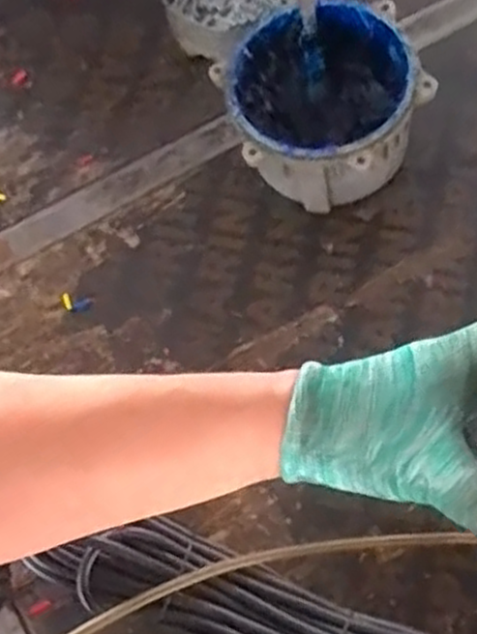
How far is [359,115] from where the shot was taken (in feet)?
2.190

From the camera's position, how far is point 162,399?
33.8 cm

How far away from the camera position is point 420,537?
52.4cm

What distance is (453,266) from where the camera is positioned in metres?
0.631

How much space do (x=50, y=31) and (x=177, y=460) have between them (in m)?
0.594

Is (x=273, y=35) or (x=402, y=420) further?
(x=273, y=35)

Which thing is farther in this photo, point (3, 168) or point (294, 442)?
point (3, 168)

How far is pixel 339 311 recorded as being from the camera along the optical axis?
0.616m

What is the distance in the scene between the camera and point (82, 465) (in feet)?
1.085

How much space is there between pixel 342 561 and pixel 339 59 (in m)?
0.415

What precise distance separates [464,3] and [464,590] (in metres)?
0.538

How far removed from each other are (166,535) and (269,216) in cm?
29.2

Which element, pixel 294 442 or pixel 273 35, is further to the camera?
pixel 273 35

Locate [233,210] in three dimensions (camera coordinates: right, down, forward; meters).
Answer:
(-0.001, -0.088, 0.677)

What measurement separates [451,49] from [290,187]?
22.1cm

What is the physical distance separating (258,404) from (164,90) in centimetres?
47.2

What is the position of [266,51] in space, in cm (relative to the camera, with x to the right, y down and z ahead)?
(2.7, -21.4, 66.5)

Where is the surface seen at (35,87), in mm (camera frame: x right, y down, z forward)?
(-182, -206, 772)

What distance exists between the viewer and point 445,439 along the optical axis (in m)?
0.316

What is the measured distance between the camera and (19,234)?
695 mm

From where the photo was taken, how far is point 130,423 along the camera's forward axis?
1.098ft
